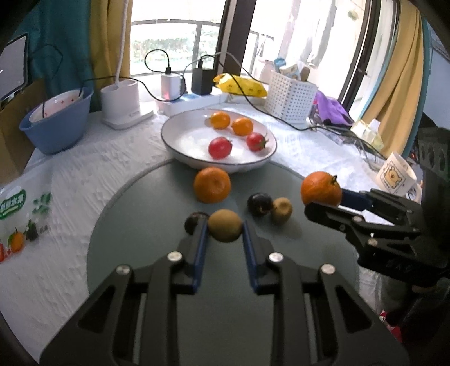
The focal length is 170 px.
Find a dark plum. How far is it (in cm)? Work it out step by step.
Location: (259, 205)
Opposite edges: (260, 192), (260, 217)
Apparent span = 217 - 192 = 25 px
True span ~ 2.6 cm
Depth = focal length * true span / apparent span = 170 * 2.6 / 25 = 17.7 cm
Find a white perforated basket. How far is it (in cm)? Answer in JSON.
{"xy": [290, 96], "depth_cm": 33.7}
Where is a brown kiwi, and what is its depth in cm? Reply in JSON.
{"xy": [225, 225], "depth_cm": 11.1}
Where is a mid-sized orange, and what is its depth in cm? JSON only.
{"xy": [211, 184], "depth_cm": 17.3}
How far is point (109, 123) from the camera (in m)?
0.271
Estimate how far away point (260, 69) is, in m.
1.769
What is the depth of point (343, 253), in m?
0.165
